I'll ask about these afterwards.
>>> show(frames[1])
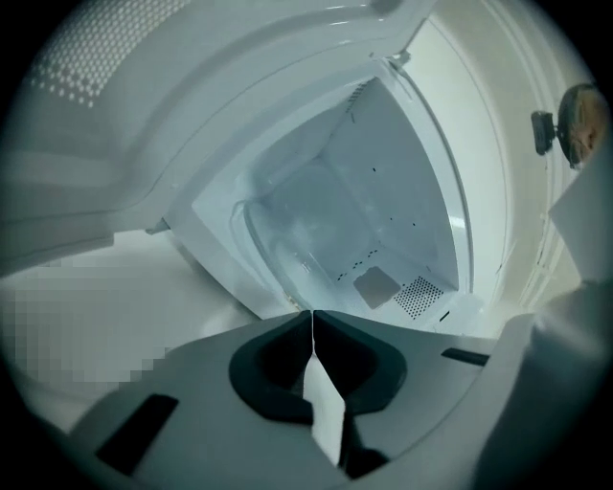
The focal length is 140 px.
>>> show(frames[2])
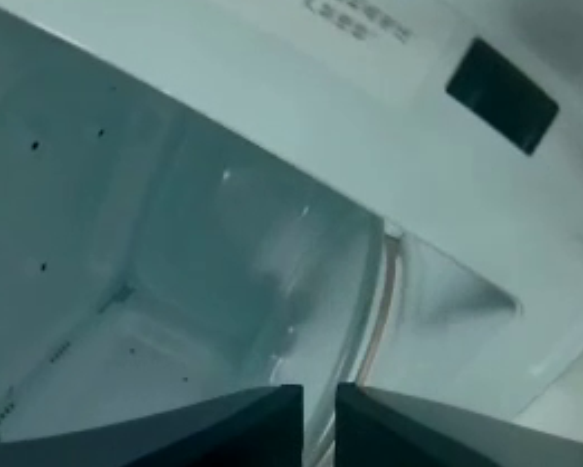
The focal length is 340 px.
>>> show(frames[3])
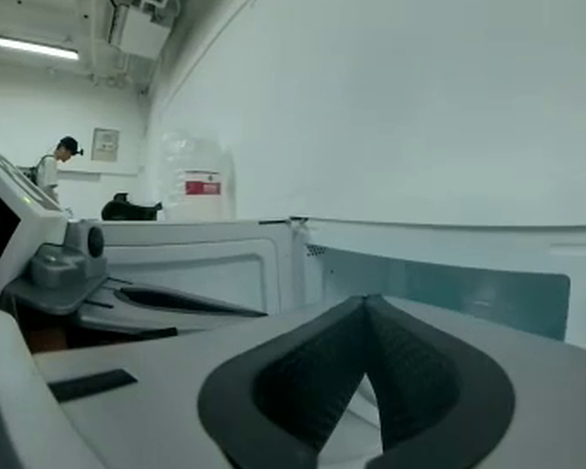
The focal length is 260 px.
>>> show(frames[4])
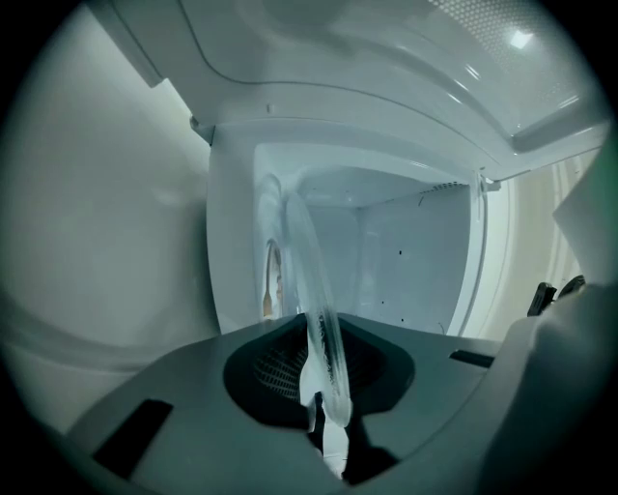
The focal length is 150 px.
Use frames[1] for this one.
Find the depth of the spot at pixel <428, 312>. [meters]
0.170 m
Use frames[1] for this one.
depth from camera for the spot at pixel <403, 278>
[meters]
0.226 m
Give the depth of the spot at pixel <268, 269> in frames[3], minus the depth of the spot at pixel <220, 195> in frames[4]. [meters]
0.258 m
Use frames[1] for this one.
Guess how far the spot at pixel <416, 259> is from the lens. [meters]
0.223 m
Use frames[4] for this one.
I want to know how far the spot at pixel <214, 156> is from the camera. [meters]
0.079 m
